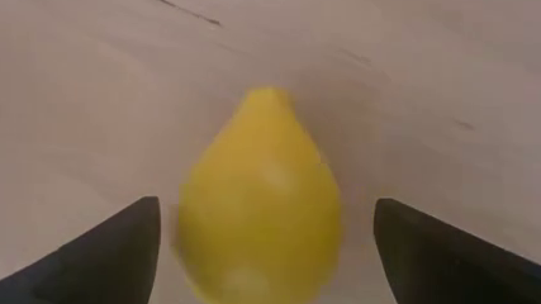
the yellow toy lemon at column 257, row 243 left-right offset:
0.6 centimeters to the left
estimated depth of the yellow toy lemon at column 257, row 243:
9.0 centimeters
